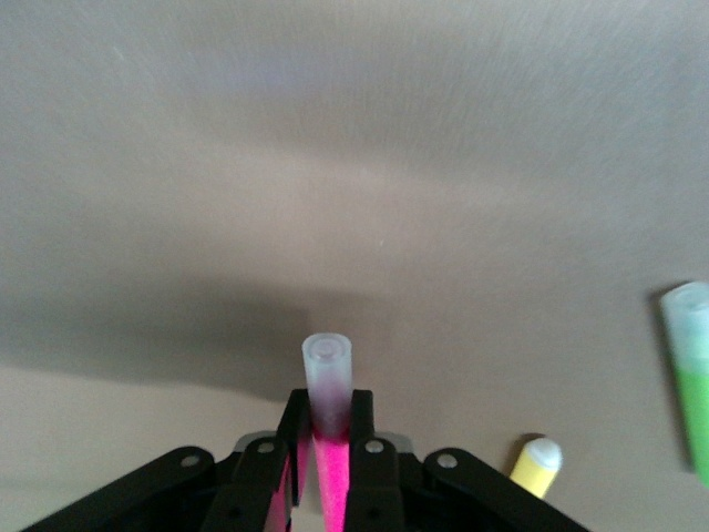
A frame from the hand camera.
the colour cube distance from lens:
no colour cube in this image
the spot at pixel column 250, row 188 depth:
12.7 cm
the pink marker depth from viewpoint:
14.9 cm
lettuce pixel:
lettuce not found
